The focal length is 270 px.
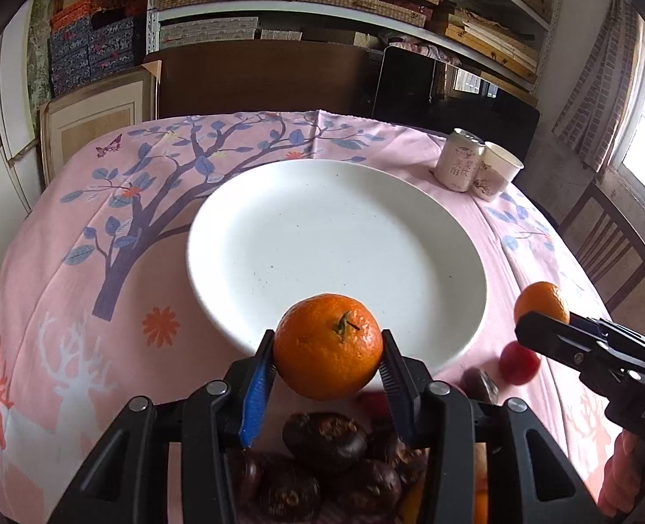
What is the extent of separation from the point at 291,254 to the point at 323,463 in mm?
166

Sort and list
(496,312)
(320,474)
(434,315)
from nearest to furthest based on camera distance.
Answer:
1. (320,474)
2. (434,315)
3. (496,312)

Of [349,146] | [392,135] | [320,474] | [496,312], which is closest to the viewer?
[320,474]

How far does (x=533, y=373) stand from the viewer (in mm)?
160

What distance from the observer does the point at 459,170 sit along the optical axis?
354mm

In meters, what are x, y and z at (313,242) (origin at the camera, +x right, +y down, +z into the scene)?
(-0.008, -0.018, 0.247)

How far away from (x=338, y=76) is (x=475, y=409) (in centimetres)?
114.4

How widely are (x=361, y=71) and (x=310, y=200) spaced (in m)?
0.942

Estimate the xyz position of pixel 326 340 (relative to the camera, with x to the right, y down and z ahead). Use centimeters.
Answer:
(0.1, 2.8, 9.3)

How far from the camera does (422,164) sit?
16.33 inches

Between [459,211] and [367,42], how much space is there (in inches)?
40.18

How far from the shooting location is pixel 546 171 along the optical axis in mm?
1059

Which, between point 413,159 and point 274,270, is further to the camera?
point 413,159

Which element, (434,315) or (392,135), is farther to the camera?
(392,135)

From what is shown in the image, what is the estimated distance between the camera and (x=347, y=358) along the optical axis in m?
0.092

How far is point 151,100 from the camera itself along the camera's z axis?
73.5 centimetres

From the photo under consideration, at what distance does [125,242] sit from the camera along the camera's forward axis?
0.718 feet

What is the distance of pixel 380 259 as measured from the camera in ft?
0.806

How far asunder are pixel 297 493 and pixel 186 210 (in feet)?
0.873

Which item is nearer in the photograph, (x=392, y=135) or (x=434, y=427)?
(x=434, y=427)

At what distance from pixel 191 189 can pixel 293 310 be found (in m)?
0.248

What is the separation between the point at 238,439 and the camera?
6.0 centimetres

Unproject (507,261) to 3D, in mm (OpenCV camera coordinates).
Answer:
(236, -2, 286)
